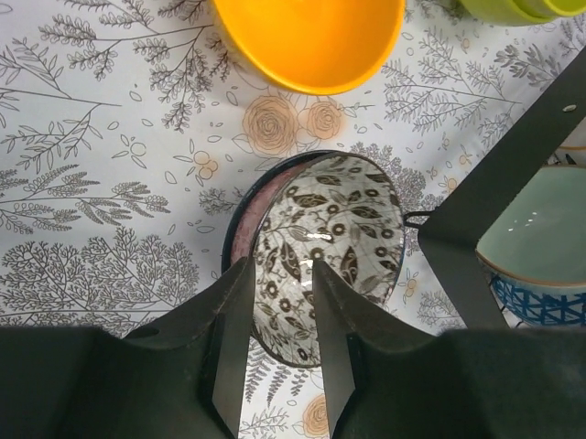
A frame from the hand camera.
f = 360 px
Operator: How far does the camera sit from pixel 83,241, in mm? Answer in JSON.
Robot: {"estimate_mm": 203}
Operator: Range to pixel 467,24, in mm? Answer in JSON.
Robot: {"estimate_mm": 295}
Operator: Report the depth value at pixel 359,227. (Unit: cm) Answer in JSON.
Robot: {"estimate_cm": 23.5}
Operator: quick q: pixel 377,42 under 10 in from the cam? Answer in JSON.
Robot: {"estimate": true}
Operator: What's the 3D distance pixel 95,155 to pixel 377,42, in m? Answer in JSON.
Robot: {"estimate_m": 0.170}
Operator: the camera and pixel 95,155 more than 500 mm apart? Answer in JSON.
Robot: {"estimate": false}
